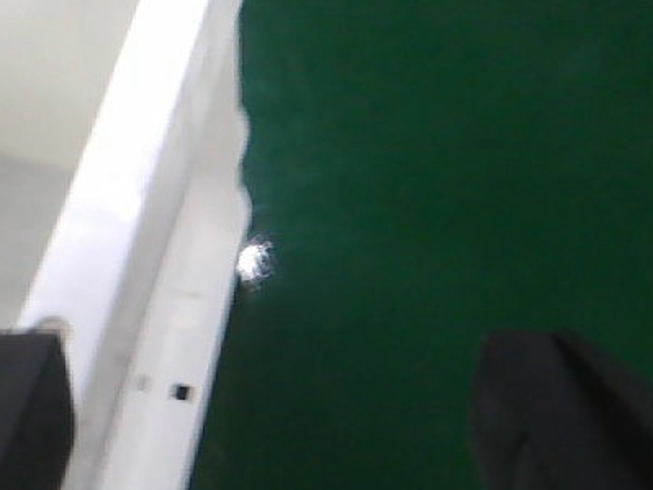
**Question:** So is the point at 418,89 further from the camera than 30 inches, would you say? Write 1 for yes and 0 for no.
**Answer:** 0

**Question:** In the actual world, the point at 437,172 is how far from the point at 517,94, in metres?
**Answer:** ~0.069 metres

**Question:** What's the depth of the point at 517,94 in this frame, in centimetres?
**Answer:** ~44.3 centimetres

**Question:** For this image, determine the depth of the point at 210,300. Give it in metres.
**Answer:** ~0.315 metres

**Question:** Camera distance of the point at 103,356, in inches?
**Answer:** ~5.4 inches

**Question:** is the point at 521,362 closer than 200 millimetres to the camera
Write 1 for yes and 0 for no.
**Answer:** 1

